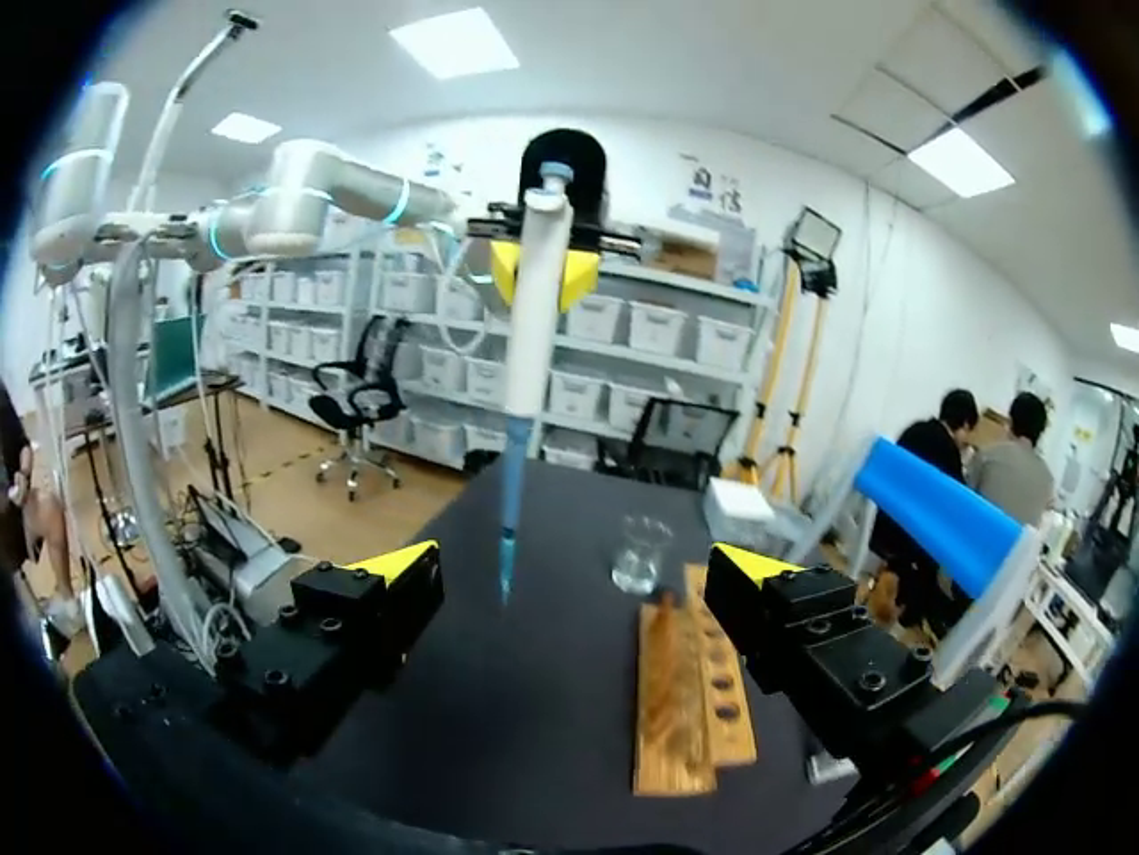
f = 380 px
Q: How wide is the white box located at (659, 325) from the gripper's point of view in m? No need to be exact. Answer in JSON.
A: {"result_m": 0.3}
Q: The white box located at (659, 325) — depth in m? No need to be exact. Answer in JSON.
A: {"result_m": 1.8}
